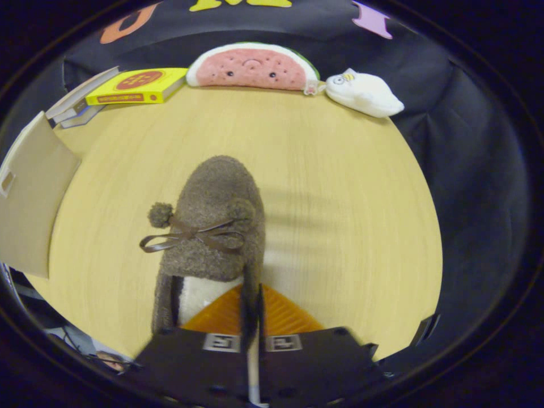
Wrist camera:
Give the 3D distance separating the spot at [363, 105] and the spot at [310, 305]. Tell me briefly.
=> Around 46.6 centimeters, point to point.
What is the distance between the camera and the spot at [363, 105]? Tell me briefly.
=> About 33.5 centimeters from the camera.
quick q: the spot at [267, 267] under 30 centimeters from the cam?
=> Yes.
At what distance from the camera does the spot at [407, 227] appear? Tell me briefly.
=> 24.7 centimeters or so.
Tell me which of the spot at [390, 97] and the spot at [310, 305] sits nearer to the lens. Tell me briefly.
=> The spot at [310, 305], it seems.
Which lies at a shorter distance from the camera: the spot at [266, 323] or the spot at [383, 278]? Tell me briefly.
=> The spot at [266, 323].
